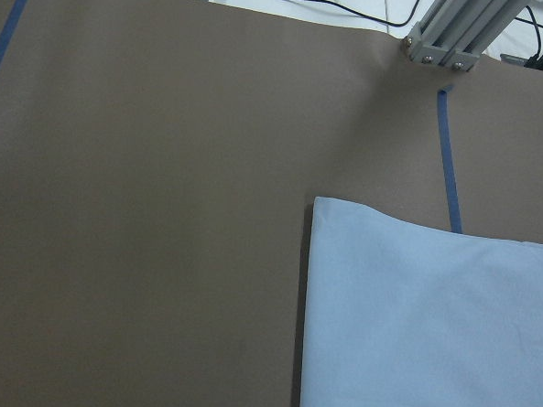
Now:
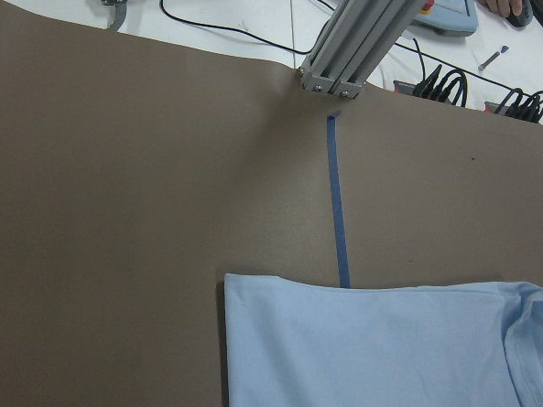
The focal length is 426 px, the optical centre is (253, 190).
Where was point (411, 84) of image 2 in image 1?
[520, 58]
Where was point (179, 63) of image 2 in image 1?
[276, 33]
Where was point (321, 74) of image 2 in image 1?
[434, 43]
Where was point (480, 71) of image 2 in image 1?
out of view
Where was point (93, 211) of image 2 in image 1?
[193, 188]
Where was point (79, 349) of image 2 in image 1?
[182, 332]
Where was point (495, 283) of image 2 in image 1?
out of view
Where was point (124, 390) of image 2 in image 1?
[229, 378]
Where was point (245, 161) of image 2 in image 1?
[349, 138]
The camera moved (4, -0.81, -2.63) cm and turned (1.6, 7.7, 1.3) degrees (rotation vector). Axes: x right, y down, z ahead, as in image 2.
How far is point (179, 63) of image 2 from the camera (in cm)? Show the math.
Same point in image 1: (276, 33)
Lens distortion: small
Corrected for the turn = (276, 33) rotated by (-1.6, -7.7, -1.3) degrees = (215, 46)
Parallax in x = 215 − 179 = 36 px
Pixels from centre = 215 − 253 = -38 px
Depth = (focal length × move right − pixels from centre × move ahead) ÷ parallax = (426 × 4 − (-38) × (-2.63)) ÷ 36 = (1704 − 99.94) ÷ 36 = 1604.06 ÷ 36 = 44.6 cm
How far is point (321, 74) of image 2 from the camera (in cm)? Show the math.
Same point in image 1: (434, 43)
Lens distortion: small
Corrected for the turn = (434, 43) rotated by (-1.6, -7.7, -1.3) degrees = (365, 59)
Parallax in x = 365 − 321 = 44 px
Pixels from centre = 365 − 253 = 112 px
Depth = (focal length × move right − pixels from centre × move ahead) ÷ parallax = (426 × 4 − 112 × (-2.63)) ÷ 44 = (1704 − (-294.56)) ÷ 44 = 1998.56 ÷ 44 = 45.4 cm
